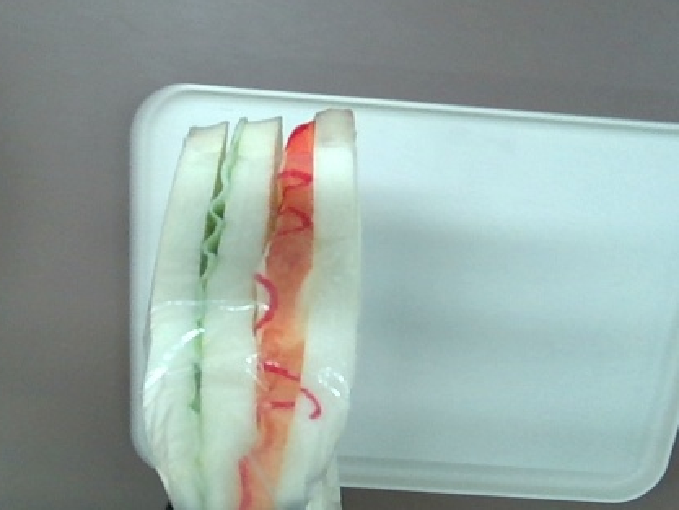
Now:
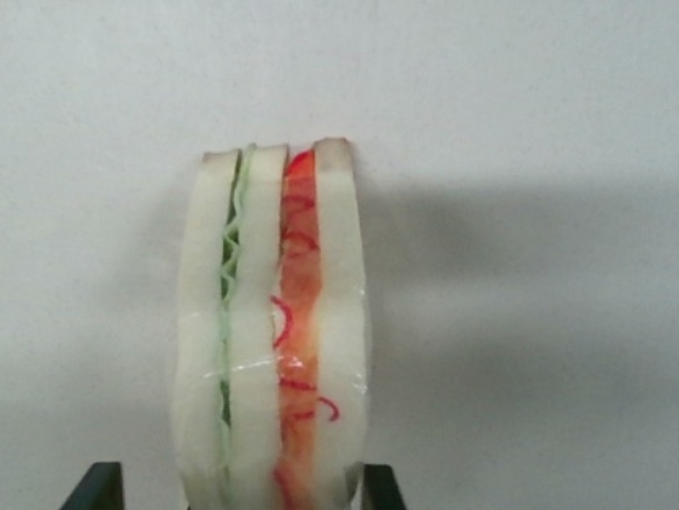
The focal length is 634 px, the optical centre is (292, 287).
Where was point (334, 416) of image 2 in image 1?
moved
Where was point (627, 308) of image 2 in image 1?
[606, 307]
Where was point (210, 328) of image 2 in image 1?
moved
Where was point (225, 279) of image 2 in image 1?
moved
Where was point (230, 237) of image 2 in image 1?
moved
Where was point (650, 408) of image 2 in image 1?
[610, 359]
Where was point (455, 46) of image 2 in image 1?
[546, 170]
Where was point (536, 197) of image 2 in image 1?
[572, 246]
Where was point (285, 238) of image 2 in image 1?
moved
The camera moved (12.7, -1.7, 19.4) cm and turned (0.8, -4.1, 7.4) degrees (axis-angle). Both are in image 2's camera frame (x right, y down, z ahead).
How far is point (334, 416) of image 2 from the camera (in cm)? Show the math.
Match in image 1: it moved, so can't triangulate
Depth by eye ~ 13.5 cm
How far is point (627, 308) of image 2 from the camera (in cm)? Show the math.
Match in image 1: (606, 307)
Lens distortion: small
Corrected for the turn = (606, 307) rotated by (-0.8, 4.1, -7.4) degrees = (665, 272)
Parallax in x = 665 - 627 = 38 px
Pixels from centre = 665 - 292 = 373 px
Depth = (focal length * move right - pixels from centre * move ahead) / parallax = (634 * 12.7 - 373 * 19.4) / 38 = (8051.8 - 7236.2) / 38 = 815.6 / 38 = 21.5 cm
